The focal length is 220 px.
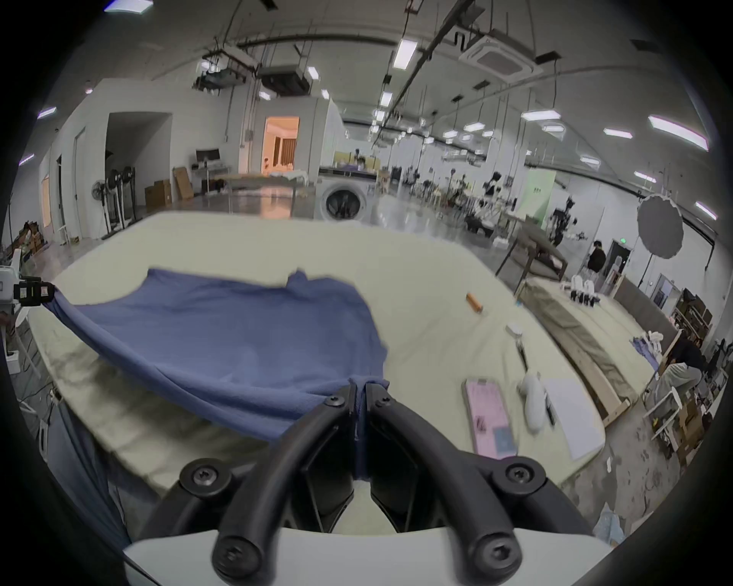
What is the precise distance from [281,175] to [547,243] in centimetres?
285.9

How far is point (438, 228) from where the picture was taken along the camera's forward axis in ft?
13.386

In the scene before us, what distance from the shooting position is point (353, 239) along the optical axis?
35.44 inches

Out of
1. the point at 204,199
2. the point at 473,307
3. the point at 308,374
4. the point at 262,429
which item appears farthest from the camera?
the point at 204,199

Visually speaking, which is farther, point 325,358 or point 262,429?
point 325,358

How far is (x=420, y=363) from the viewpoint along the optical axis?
390 millimetres

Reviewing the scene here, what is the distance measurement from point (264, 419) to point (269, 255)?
603mm

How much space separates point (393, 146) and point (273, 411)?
28.109 feet

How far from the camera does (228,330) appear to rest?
371 millimetres

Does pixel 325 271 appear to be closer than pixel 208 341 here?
No

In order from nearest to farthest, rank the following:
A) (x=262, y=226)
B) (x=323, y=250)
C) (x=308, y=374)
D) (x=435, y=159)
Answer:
(x=308, y=374) → (x=323, y=250) → (x=262, y=226) → (x=435, y=159)

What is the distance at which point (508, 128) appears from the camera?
14.784 feet

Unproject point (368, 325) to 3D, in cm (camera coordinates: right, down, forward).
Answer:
(0.4, 6.7, 44.7)

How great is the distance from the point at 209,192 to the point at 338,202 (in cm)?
488.0

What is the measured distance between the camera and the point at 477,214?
4.405 meters

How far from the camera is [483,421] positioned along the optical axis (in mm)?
284

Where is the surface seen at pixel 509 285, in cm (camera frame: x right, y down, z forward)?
(176.8, -9.9, 232.3)

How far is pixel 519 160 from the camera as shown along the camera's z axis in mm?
5005

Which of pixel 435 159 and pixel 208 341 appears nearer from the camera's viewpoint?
pixel 208 341

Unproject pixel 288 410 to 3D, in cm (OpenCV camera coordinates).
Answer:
(-7.2, 10.8, 17.4)

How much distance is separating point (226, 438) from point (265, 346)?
0.603 feet

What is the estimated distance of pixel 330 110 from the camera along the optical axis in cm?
518.3

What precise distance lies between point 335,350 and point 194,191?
266.53 inches
